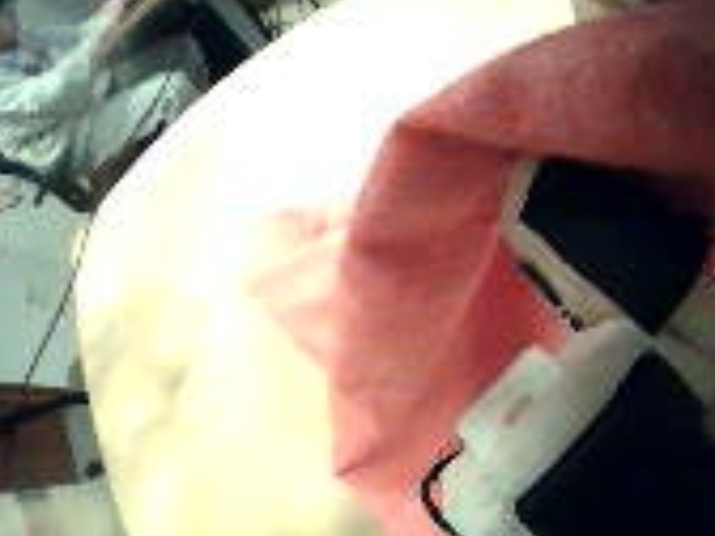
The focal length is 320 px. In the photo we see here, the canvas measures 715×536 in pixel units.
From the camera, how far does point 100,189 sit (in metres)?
0.991

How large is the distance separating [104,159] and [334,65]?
1.042 meters

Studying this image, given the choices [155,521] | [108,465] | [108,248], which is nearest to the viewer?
[155,521]

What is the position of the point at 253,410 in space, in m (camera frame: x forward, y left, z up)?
(0.221, 0.080, -0.106)

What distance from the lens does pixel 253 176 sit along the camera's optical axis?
0.296 metres

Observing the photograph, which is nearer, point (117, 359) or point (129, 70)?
point (117, 359)

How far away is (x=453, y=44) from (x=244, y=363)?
0.337 m

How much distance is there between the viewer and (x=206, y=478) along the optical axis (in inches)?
8.53

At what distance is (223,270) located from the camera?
0.894 feet

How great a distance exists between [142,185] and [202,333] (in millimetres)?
256

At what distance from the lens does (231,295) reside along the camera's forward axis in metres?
0.261

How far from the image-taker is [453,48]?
265mm

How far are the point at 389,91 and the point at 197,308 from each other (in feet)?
0.843

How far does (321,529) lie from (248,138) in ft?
1.169

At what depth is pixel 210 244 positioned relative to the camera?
0.947 ft

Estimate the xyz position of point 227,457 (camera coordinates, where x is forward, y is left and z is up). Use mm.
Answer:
(216, 105, -148)

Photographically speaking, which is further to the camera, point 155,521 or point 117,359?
point 117,359

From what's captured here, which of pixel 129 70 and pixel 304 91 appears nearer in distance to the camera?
pixel 304 91

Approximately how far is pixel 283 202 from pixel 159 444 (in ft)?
0.835

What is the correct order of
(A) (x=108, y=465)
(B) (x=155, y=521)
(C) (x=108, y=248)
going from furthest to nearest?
(C) (x=108, y=248), (A) (x=108, y=465), (B) (x=155, y=521)

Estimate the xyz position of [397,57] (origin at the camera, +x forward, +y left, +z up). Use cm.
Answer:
(28.3, -3.8, 20.3)

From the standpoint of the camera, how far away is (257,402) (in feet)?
0.728

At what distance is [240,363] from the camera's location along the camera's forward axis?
0.778 ft
